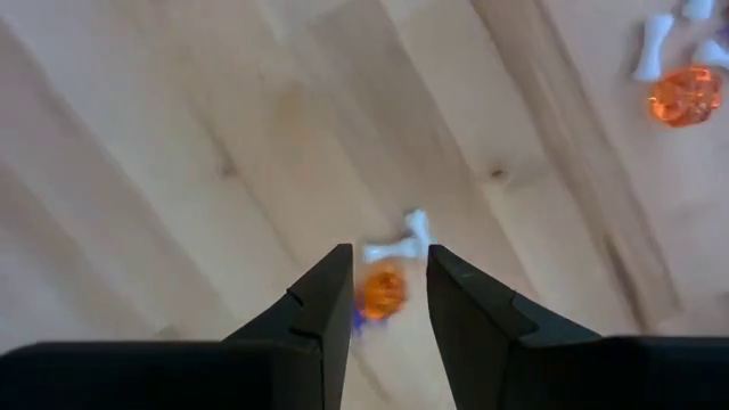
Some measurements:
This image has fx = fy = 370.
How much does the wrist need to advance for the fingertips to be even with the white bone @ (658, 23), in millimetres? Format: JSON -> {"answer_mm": 61}
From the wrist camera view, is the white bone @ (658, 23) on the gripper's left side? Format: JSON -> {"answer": false}
